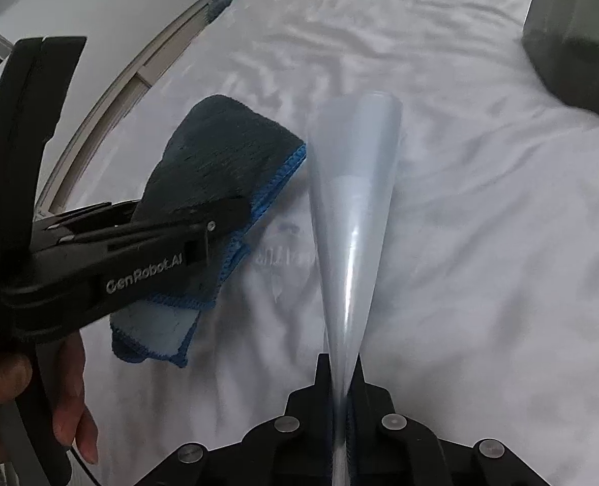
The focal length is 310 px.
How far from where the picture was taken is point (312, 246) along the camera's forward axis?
18.3cm

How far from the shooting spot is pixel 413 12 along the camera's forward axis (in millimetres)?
265

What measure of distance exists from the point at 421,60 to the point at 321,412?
25.9cm

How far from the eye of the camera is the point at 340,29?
30.9 cm

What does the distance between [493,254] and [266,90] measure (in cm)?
27.2

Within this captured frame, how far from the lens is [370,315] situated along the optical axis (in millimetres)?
145

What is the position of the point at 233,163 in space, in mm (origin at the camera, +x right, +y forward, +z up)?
(-37, 171, 44)

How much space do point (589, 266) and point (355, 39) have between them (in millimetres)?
294

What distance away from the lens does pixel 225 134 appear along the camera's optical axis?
0.173 meters

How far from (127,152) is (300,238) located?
1.461 feet

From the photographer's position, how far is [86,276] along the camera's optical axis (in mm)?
83

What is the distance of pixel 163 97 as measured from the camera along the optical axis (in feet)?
1.739

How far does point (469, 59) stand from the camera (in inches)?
7.68

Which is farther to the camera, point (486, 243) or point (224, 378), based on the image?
point (224, 378)

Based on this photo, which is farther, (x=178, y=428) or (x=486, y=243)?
(x=178, y=428)

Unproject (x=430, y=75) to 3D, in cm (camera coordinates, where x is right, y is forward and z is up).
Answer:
(9.4, 20.4, 13.0)

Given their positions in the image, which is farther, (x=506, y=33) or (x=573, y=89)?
(x=506, y=33)
